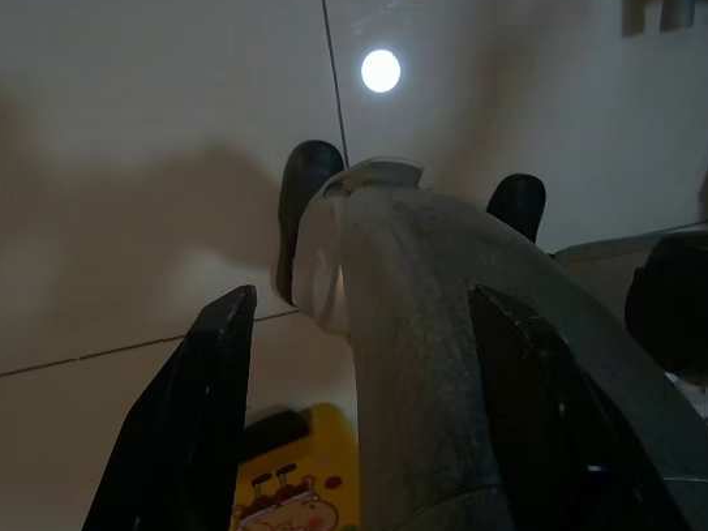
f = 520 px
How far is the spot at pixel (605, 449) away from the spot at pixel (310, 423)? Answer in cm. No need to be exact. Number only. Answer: 58
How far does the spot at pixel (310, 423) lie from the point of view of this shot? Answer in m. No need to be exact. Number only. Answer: 0.63
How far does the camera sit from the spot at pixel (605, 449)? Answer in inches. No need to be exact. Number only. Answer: 3
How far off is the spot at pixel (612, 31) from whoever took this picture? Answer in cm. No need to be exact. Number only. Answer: 60
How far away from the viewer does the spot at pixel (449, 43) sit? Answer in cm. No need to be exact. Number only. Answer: 57
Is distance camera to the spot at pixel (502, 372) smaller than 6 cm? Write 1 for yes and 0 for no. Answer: 0
